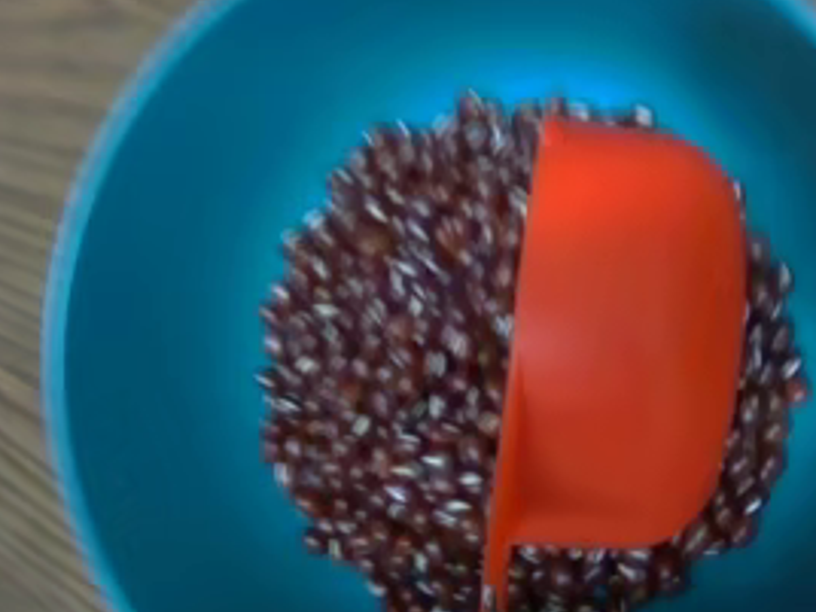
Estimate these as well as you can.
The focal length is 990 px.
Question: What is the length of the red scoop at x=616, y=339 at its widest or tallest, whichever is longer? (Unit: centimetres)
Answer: It's 6 centimetres long.

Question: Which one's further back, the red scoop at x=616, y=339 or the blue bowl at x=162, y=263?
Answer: I think the blue bowl.

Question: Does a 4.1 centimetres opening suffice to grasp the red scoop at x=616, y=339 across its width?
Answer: Yes.

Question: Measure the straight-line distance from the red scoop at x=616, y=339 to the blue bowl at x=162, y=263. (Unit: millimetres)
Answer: Somewhere around 131 millimetres.

